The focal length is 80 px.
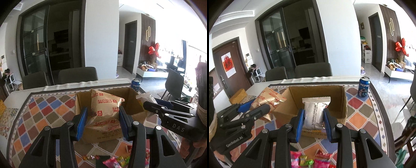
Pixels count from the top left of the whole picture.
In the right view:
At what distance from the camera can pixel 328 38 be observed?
3.569ft

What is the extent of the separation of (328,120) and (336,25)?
137.9cm

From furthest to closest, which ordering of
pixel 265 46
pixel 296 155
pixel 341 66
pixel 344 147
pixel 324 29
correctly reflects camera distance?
pixel 265 46
pixel 341 66
pixel 324 29
pixel 296 155
pixel 344 147

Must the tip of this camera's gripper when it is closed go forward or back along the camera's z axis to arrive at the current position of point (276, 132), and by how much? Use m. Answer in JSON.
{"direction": "back", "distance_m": 0.064}

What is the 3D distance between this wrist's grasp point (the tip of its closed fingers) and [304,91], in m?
0.20

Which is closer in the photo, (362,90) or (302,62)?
(362,90)

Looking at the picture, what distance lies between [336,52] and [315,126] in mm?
1341

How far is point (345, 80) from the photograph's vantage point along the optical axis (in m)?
0.58

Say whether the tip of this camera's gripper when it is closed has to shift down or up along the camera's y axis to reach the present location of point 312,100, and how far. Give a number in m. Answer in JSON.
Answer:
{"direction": "up", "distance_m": 0.018}

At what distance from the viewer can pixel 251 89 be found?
83.6 centimetres

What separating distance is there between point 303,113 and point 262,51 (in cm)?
211.5

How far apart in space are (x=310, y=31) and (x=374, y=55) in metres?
2.75

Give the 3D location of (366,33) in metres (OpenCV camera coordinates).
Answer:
(2.320, -2.436, 2.249)

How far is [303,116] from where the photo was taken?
10.2cm

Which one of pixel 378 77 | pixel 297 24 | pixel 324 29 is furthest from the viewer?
pixel 297 24

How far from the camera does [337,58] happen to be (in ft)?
4.11

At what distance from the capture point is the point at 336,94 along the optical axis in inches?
11.59

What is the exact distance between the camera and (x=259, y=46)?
144.2 centimetres

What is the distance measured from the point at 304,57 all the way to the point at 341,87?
3.39 metres

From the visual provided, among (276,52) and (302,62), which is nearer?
(276,52)

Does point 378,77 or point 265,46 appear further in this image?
point 378,77

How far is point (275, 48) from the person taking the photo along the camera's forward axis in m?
1.53

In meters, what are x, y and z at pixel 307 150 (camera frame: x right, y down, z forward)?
(-0.023, 0.227, 0.228)

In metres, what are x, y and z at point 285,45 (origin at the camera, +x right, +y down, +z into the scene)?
(-0.608, -0.927, 1.450)

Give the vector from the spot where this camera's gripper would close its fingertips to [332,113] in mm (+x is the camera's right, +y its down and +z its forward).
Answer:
(83, 74, 210)

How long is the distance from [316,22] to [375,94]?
1.42m

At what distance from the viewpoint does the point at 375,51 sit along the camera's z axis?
2.21 m
